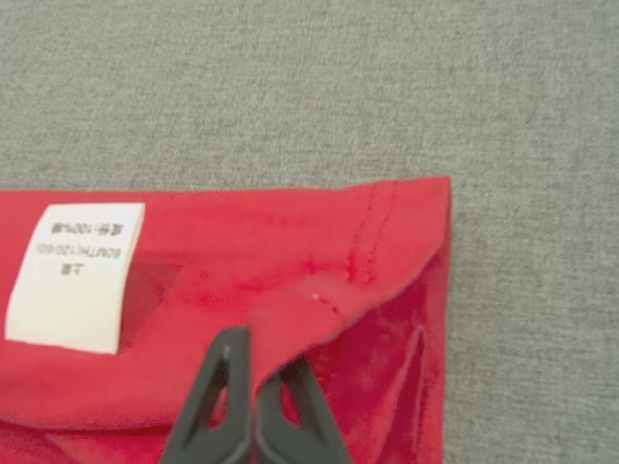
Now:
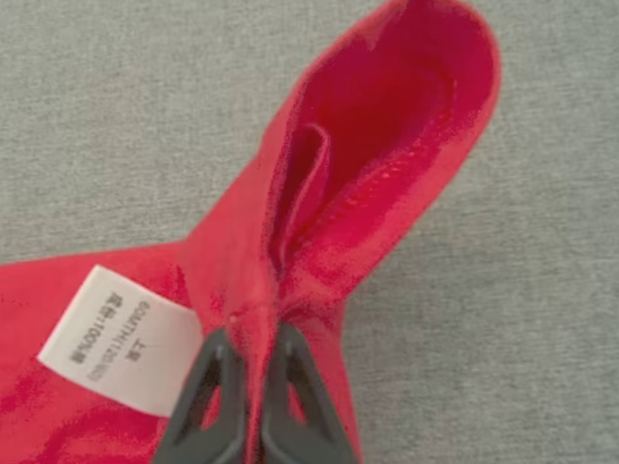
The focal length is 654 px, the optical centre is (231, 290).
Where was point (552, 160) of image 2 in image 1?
out of view
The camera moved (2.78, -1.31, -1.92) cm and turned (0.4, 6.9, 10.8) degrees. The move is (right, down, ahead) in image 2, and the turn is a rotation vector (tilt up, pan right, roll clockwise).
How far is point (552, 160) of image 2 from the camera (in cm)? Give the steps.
In image 1: out of view, so can't triangulate
Depth by eye ≈ 18.2 cm
